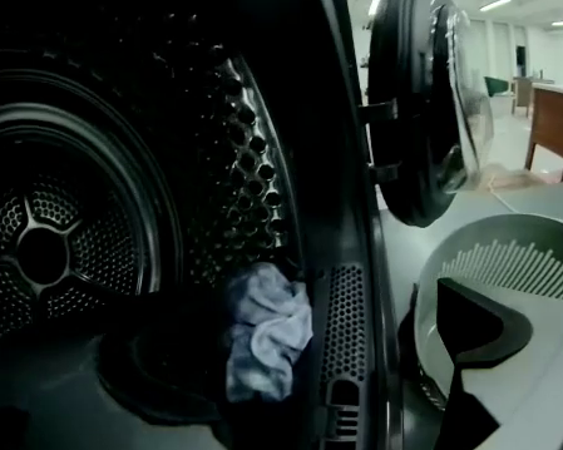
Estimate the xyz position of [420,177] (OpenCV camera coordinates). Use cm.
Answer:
(16.6, -5.4, 18.4)

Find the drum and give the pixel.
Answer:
[43,236]

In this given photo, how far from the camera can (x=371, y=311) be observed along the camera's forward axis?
0.595ft

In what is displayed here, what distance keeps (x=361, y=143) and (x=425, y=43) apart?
0.446 feet

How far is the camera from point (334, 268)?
0.680 feet

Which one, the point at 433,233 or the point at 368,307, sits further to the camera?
the point at 433,233

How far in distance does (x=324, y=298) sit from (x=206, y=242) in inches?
12.04

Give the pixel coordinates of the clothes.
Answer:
(263, 330)

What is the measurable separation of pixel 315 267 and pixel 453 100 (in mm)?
247

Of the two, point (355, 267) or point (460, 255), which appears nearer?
point (355, 267)

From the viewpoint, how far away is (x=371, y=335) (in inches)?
6.69

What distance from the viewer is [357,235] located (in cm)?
19.2

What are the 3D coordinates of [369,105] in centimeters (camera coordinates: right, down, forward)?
(7.6, -10.6, 13.6)

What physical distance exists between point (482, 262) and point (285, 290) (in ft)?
1.26

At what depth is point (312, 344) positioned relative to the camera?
0.549 ft

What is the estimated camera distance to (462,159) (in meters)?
0.15

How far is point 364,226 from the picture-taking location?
0.19 m

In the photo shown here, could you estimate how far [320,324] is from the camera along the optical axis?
178mm

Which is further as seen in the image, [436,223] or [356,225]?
[436,223]
